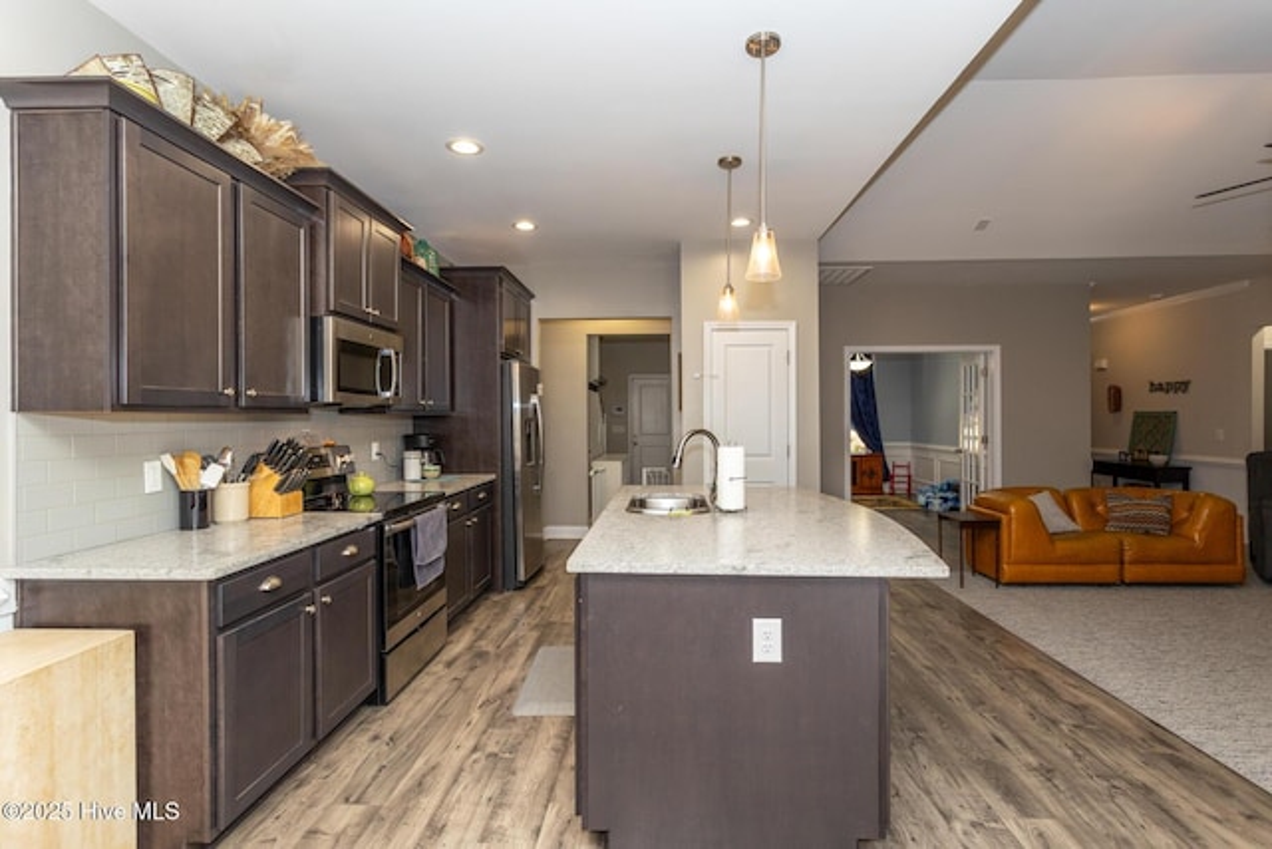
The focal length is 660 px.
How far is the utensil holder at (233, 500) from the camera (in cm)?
265.4
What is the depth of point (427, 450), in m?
4.76
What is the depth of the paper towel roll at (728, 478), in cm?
271.1
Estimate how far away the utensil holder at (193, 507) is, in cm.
250.2
